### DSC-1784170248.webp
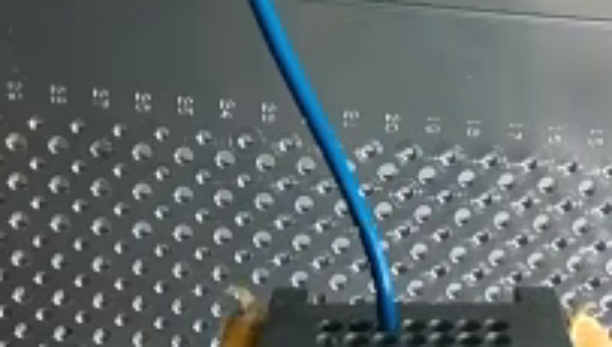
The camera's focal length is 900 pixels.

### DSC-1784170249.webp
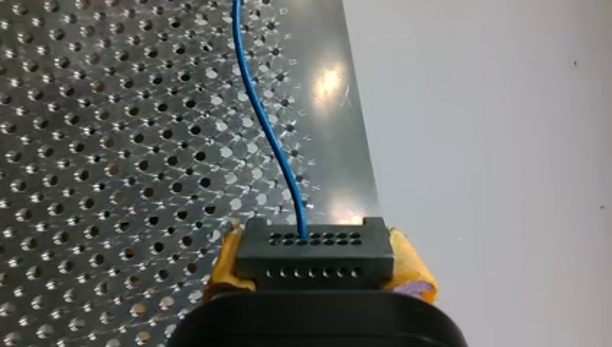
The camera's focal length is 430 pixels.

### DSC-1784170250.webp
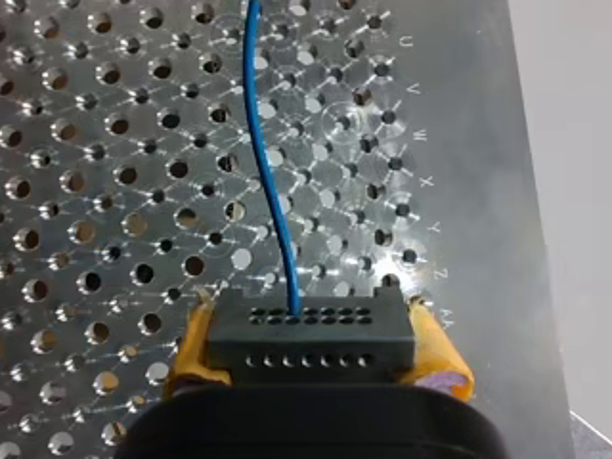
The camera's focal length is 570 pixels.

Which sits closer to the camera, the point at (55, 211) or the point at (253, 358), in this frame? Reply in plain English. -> The point at (253, 358) sits closer.
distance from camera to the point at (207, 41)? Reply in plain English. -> Roughly 235 millimetres.
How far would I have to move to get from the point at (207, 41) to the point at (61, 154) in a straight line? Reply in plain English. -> Approximately 73 millimetres.
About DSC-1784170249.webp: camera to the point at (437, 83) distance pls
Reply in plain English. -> The camera is 371 millimetres from the point at (437, 83).
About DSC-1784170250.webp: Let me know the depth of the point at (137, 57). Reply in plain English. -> Estimated at 230 millimetres.
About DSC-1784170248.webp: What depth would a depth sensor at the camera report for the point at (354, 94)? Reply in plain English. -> Estimated at 437 millimetres.
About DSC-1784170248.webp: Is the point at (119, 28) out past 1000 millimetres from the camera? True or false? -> false
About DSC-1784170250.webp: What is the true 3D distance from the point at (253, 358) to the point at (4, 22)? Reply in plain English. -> Around 187 millimetres.
